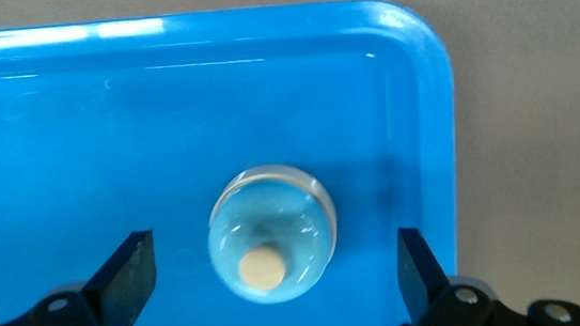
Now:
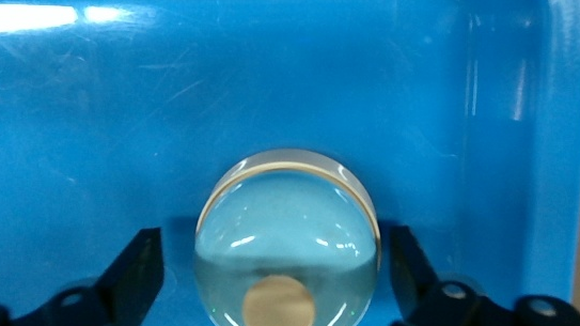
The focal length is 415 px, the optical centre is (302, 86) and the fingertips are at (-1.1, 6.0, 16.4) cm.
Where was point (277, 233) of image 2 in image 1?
[261, 221]
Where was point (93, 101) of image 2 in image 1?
[120, 128]
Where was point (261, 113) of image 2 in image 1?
[251, 140]
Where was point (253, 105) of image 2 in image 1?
[245, 134]
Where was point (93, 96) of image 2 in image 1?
[120, 126]
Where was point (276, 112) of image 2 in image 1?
[261, 139]
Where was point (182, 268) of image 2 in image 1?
[200, 246]
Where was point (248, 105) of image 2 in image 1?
[241, 134]
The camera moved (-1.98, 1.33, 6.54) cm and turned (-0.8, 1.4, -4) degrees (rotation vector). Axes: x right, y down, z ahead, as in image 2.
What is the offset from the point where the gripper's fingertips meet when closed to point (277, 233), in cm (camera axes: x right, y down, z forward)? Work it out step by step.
Match in image 1: (261, 221)
Lens distortion: small
With the camera's turn undone = (261, 221) rotated by (0.8, -1.4, 4) degrees = (242, 211)
Shift in x = 242 - 277 = -35 px
Pixels from centre = 242 - 302 = -60 px
Depth = (focal length · move right - pixels from centre · move ahead) / shift = (415 · (-1.98) - (-60) · 6.54) / (-35) = (-821.7 - (-392.4)) / (-35) = -429.3 / (-35) = 12.3 cm
Right of the camera = (x - centre x) · depth / focal length = (277 - 302) · 12.3 / 415 = -0.7 cm
Down from the camera = (y - centre y) · depth / focal length = (233 - 86) · 12.3 / 415 = 4.4 cm
From the fingertips = (right, down, depth) - fingertips = (-0.7, 4.4, 12.3) - (-1.1, 6.0, 16.4) = (0.4, -1.6, -4.1) cm
Would the fingertips close on that exact spot? no
